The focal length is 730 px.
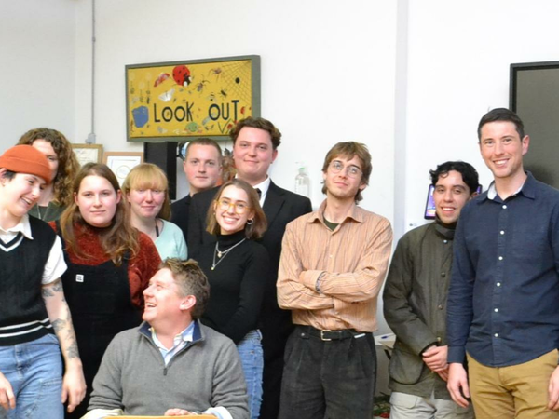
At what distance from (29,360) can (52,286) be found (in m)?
0.27

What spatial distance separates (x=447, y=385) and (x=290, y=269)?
0.76 m

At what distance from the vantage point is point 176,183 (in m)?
4.84

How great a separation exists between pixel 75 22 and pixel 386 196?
2739mm

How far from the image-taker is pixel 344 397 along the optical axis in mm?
2823

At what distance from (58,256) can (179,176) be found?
2.34 m

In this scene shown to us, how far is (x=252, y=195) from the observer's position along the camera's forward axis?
296 cm

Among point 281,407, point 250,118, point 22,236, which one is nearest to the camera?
point 22,236

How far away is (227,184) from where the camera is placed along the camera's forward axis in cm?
296

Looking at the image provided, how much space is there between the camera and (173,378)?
238cm

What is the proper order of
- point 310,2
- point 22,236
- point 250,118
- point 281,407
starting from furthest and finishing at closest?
point 310,2, point 250,118, point 281,407, point 22,236

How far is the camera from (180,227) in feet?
12.0

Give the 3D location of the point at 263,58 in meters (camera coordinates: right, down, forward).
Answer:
(-0.10, -0.95, 4.58)

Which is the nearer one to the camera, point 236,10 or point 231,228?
point 231,228

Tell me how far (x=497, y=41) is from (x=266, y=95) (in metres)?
1.43

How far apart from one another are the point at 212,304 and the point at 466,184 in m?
1.13

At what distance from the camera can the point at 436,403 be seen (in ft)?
9.47

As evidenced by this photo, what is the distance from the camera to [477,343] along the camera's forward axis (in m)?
2.59

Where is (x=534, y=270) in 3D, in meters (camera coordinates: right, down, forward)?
(0.87, 0.21, 2.47)

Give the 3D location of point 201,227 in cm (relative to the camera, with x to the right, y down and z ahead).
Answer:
(-35, 8, 324)

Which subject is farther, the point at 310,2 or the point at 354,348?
the point at 310,2

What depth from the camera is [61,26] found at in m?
5.25

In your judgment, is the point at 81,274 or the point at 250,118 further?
the point at 250,118
